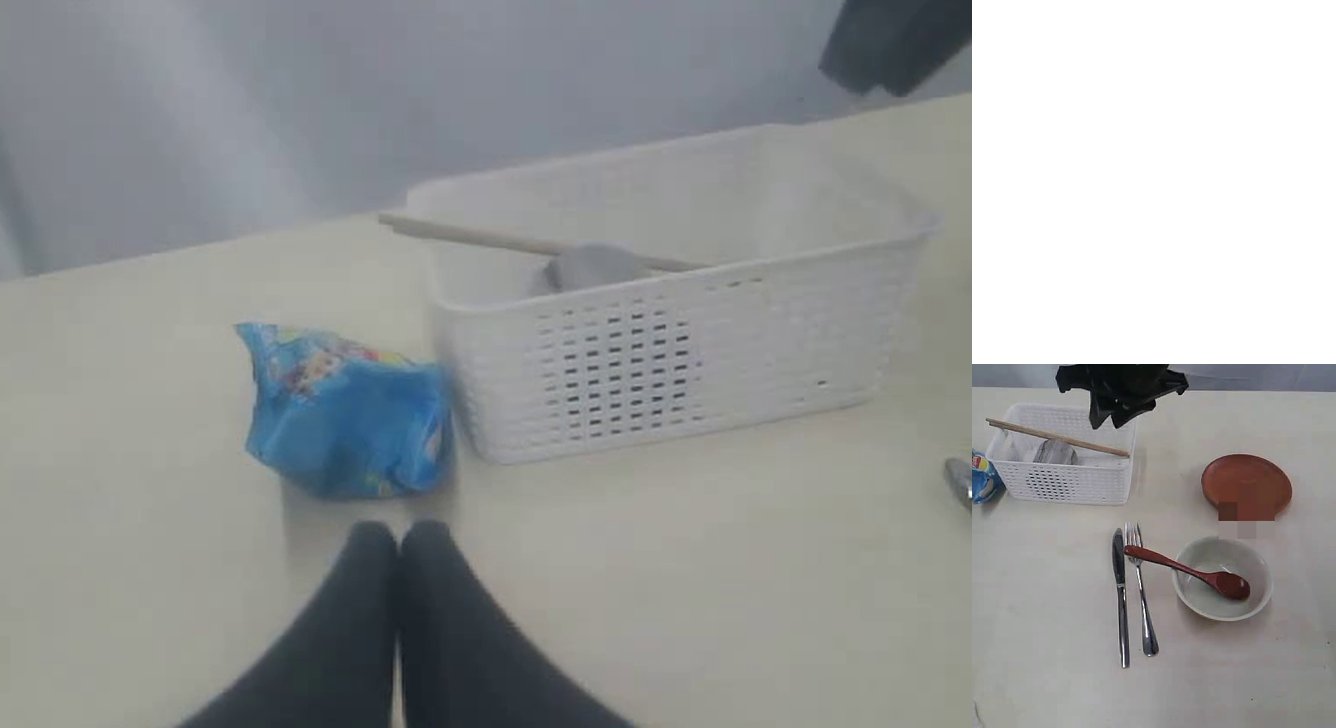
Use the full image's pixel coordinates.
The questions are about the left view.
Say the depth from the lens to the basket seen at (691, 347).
The camera is 391mm from the basket seen at (691, 347).

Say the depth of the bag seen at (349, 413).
The camera is 371mm from the bag seen at (349, 413).

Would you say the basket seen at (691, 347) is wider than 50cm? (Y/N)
N

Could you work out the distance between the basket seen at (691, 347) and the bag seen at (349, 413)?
Somewhere around 156mm.

